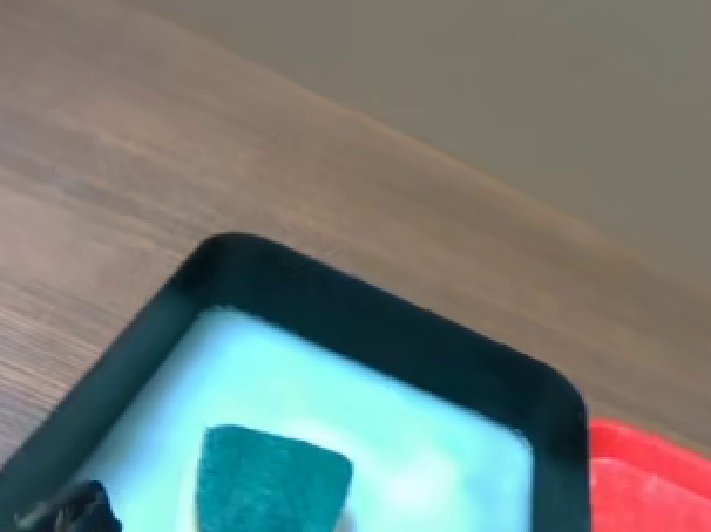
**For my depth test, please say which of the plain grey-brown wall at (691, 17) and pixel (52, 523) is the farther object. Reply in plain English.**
Of the plain grey-brown wall at (691, 17) and pixel (52, 523), the one sitting further away is the plain grey-brown wall at (691, 17).

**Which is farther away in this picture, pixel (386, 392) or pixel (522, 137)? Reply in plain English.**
Of pixel (386, 392) and pixel (522, 137), the more distant from the viewpoint is pixel (522, 137).

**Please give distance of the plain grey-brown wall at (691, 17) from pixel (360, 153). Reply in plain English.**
The distance separating the plain grey-brown wall at (691, 17) and pixel (360, 153) is roughly 265mm.

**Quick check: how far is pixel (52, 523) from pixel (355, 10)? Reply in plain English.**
From pixel (52, 523) to pixel (355, 10) it is 547mm.

